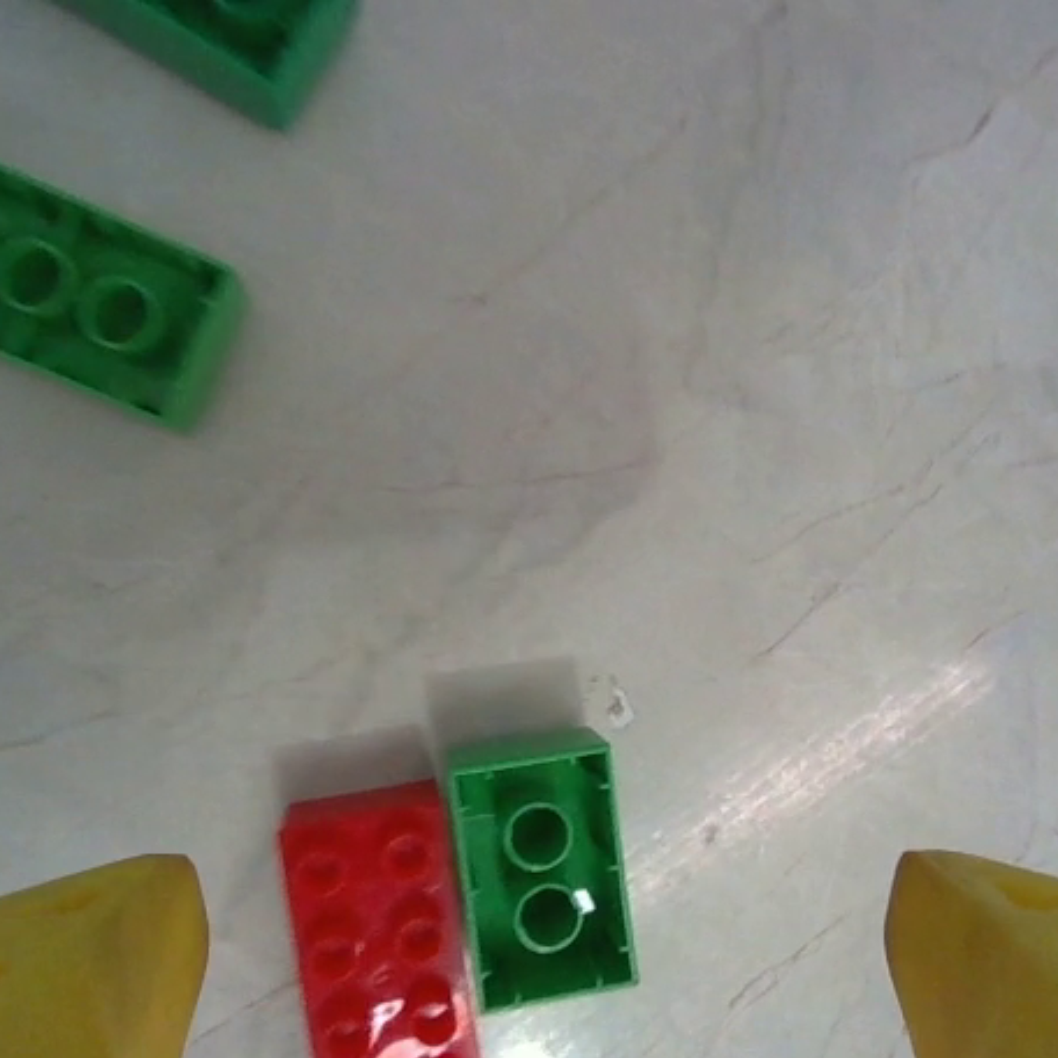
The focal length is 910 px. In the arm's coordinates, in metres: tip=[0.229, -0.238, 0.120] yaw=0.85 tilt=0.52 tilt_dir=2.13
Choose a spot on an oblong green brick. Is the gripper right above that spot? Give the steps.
Oblong green brick: at (35, 272)
Spot straight below the gripper: (469, 765)
Gap right in the picture ~ -0.078 m
Gap up in the picture ~ 0.090 m
Picture right, in the arm's axes = (cos(yaw), sin(yaw)) = (cos(0.85), sin(0.85)) = (0.660, 0.751)
Picture up, in the arm's axes = (-sin(yaw), cos(yaw)) = (-0.751, 0.660)
Move = gap right * picture right + gap up * picture up = -0.078 * (0.660, 0.751) + 0.090 * (-0.751, 0.660) = (-0.119, 0.001) m
New position = tip + move = (0.229, -0.238) + (-0.119, 0.001) = (0.110, -0.237) m
Length of the move = sqrt((-0.119)**2 + 0.001**2) = 0.119 m
Lined up (within 0.02 m)? 0.119 >= 0.02, so no
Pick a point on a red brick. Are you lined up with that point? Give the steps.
Red brick: at (381, 952)
Spot straight below the gripper: (469, 765)
Gap right in the picture ~ -0.016 m
Gap up in the picture ~ -0.036 m
Picture right, in the arm's axes = (cos(yaw), sin(yaw)) = (cos(0.85), sin(0.85)) = (0.660, 0.751)
Picture up, in the arm's axes = (-sin(yaw), cos(yaw)) = (-0.751, 0.660)
Move = gap right * picture right + gap up * picture up = -0.016 * (0.660, 0.751) + (-0.036) * (-0.751, 0.660) = (0.016, -0.036) m
New position = tip + move = (0.229, -0.238) + (0.016, -0.036) = (0.245, -0.274) m
Length of the move = sqrt(0.016**2 + (-0.036)**2) = 0.039 m
Lined up (within 0.02 m)? 0.039 >= 0.02, so no
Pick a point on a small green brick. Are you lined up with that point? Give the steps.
Small green brick: at (541, 866)
Spot straight below the gripper: (469, 765)
Gap right in the picture ~ 0.014 m
Gap up in the picture ~ -0.020 m
Picture right, in the arm's axes = (cos(yaw), sin(yaw)) = (cos(0.85), sin(0.85)) = (0.660, 0.751)
Picture up, in the arm's axes = (-sin(yaw), cos(yaw)) = (-0.751, 0.660)
Move = gap right * picture right + gap up * picture up = 0.014 * (0.660, 0.751) + (-0.020) * (-0.751, 0.660) = (0.024, -0.003) m
New position = tip + move = (0.229, -0.238) + (0.024, -0.003) = (0.253, -0.241) m
Length of the move = sqrt(0.024**2 + (-0.003)**2) = 0.024 m
Lined up (within 0.02 m)? 0.024 >= 0.02, so no
